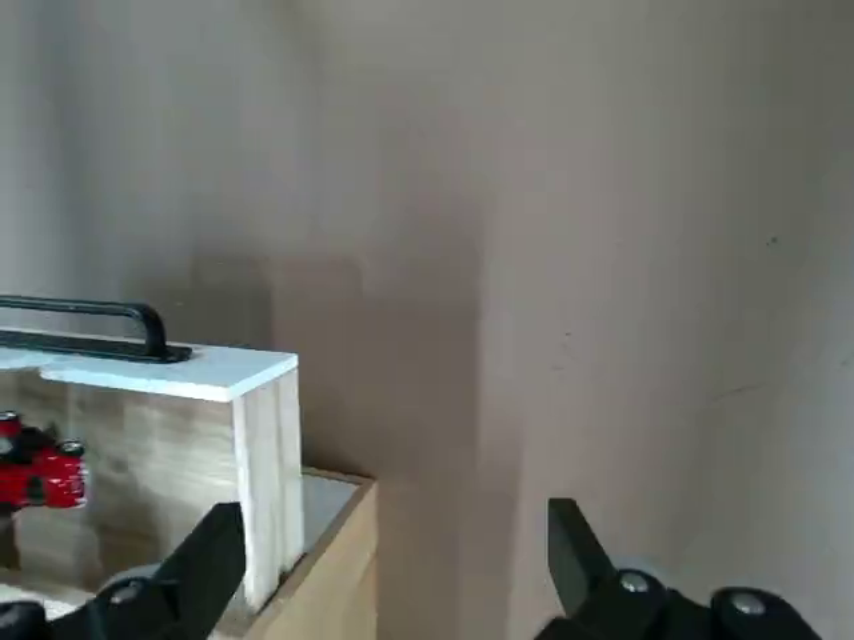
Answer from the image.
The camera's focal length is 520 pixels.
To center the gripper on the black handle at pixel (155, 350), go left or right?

Left.

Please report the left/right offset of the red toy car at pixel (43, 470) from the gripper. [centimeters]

Left: 27.8 centimeters.

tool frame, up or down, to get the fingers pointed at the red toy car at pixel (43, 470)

Down.

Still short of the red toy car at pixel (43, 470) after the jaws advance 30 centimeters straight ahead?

No.

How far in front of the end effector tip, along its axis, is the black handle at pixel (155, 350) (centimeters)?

18.9 centimeters.

